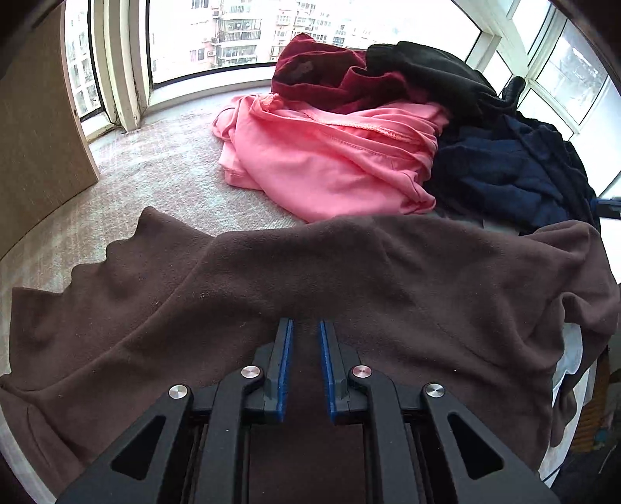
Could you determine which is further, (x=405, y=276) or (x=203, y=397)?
(x=405, y=276)

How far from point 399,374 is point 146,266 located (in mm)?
154

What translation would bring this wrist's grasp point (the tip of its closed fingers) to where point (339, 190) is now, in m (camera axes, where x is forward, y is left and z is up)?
(0.025, -0.021, 0.083)

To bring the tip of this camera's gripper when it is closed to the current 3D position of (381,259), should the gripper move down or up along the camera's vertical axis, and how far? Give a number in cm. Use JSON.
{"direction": "up", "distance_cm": 3.6}

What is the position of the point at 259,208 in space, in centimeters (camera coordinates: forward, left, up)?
(16.5, 3.5, 3.8)

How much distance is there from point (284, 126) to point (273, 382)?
0.176 metres

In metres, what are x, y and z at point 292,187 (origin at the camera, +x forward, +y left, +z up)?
(0.159, 0.011, 0.051)

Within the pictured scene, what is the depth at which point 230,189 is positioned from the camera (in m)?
0.168

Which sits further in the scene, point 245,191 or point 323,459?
point 245,191

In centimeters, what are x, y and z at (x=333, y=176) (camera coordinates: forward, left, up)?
(15.7, -1.8, 5.9)

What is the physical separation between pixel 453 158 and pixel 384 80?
9.8 cm

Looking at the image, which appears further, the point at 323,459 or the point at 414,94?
the point at 414,94

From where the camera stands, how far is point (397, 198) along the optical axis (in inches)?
6.17

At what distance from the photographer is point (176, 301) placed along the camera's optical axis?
3.94 inches

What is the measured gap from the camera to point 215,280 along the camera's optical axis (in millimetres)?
110

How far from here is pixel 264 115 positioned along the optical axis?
6.64 inches

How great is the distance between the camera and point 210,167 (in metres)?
0.175

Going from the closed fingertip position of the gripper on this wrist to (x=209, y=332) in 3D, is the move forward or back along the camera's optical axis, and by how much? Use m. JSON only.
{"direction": "back", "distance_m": 0.027}

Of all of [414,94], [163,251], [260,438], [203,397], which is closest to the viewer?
[203,397]

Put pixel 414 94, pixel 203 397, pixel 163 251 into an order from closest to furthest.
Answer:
pixel 203 397 → pixel 163 251 → pixel 414 94

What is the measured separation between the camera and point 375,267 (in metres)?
0.129

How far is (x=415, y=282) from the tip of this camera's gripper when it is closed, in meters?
0.068

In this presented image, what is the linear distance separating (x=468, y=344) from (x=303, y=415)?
0.342 ft

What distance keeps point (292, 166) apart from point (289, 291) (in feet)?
0.302

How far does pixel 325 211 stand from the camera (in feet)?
0.508

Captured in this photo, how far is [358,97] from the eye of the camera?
18.7 centimetres

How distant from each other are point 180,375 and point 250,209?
0.118m
